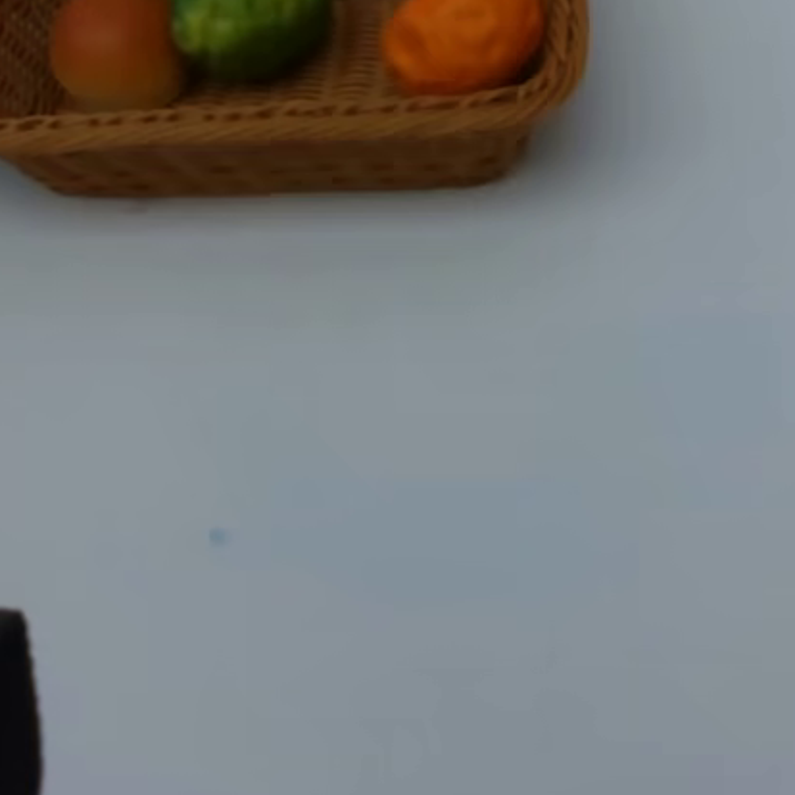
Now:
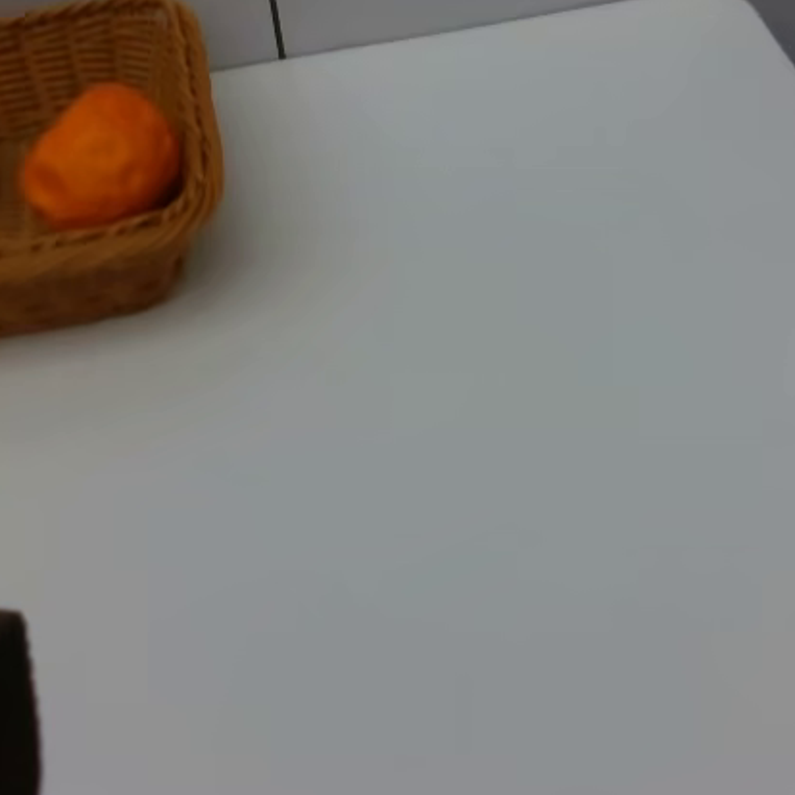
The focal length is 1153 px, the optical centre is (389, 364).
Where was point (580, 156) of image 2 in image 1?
out of view
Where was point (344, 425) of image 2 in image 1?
[666, 339]
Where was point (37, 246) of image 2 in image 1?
[390, 108]
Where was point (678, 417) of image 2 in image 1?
out of view
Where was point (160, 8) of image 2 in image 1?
out of view
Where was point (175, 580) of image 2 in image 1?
[471, 462]
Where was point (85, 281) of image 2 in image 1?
[428, 148]
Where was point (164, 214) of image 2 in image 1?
[520, 90]
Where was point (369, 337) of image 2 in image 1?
[708, 250]
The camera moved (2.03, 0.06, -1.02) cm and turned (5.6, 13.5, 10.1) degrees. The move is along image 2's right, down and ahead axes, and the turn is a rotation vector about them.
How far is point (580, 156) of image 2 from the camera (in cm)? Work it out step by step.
Match in image 1: out of view, so can't triangulate
Depth by eye ≈ 61.3 cm
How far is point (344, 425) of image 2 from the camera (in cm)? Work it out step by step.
Match in image 1: (666, 339)
Lens distortion: small
Corrected for the turn = (666, 339) rotated by (-5.6, -13.5, -10.1) degrees = (392, 428)
Disparity in x = 392 - 344 = 48 px
Pixels from centre = 392 - 389 = 3 px
Depth = (focal length * move right - pixels from centre * move ahead) / disparity = (1153 * 2.03 - 3 * (-1.02)) / 48 = (2340.59 - (-3.06)) / 48 = 2343.65 / 48 = 48.8 cm
